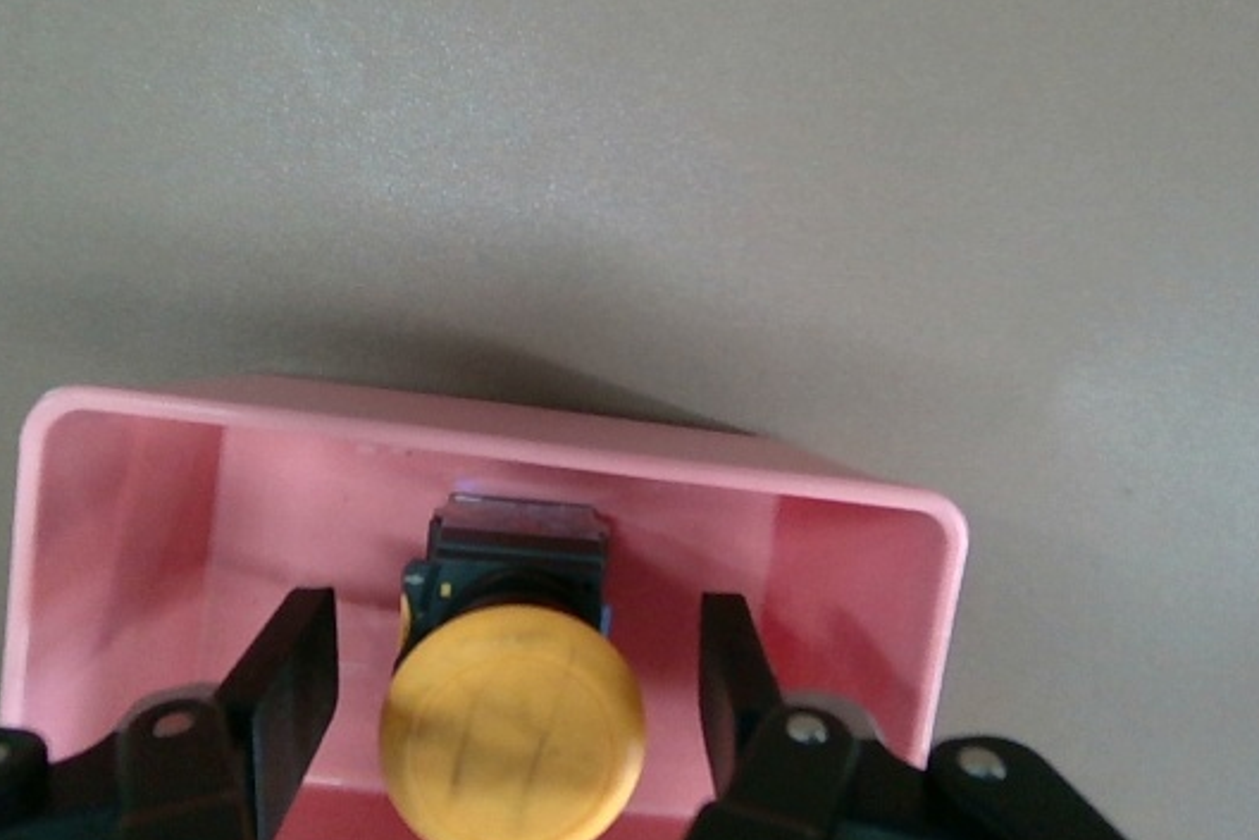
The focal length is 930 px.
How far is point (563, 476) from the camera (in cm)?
20.8
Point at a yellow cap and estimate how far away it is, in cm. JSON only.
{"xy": [513, 709], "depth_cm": 13.1}
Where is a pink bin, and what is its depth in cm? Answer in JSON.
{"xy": [175, 507], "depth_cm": 18.1}
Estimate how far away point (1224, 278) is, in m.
0.218
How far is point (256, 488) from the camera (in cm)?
20.2
